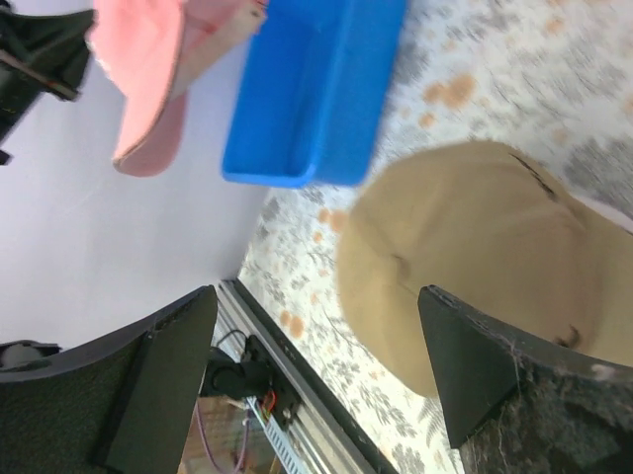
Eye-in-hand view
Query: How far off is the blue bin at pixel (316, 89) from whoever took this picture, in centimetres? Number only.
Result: 75.9
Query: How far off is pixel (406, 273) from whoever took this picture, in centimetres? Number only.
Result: 21.9
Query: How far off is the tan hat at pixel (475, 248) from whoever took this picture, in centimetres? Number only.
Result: 20.8
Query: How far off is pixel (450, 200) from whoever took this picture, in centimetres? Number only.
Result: 22.3
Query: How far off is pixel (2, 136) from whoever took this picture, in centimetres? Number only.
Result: 42.5
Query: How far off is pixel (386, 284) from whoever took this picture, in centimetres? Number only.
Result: 22.6
